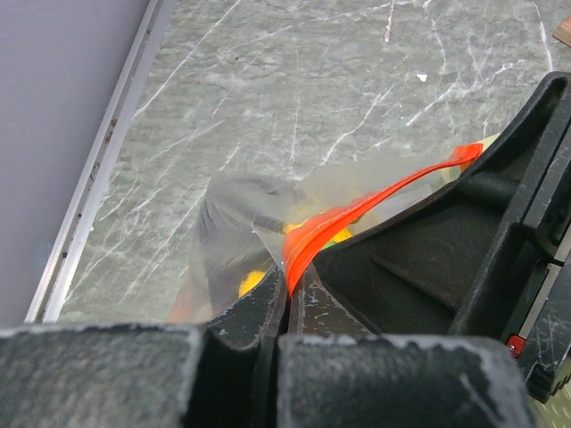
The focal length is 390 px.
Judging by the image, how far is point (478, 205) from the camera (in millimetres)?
123

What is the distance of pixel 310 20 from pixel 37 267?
1.377ft

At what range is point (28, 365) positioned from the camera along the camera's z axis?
33 millimetres

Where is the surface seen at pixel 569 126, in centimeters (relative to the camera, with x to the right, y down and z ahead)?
(7.9, -2.4, 10.0)

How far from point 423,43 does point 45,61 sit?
1.356 feet

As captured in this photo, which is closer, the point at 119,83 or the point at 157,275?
the point at 157,275

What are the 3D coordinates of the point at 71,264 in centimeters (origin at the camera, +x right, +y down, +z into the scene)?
(-21.3, 5.1, 39.9)

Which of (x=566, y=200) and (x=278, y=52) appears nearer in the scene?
(x=566, y=200)

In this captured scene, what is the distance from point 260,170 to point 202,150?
7.0 centimetres

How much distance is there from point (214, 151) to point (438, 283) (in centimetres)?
33.6

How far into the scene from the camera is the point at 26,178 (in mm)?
401

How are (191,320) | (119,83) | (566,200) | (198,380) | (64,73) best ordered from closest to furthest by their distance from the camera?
(198,380) < (566,200) < (191,320) < (64,73) < (119,83)

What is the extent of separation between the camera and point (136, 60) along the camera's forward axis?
503 mm

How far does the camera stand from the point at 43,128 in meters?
0.412

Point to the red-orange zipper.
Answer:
[382, 192]

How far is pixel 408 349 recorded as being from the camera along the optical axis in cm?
3.2

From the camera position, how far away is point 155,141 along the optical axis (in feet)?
1.433

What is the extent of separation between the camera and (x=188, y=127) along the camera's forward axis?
43.9cm
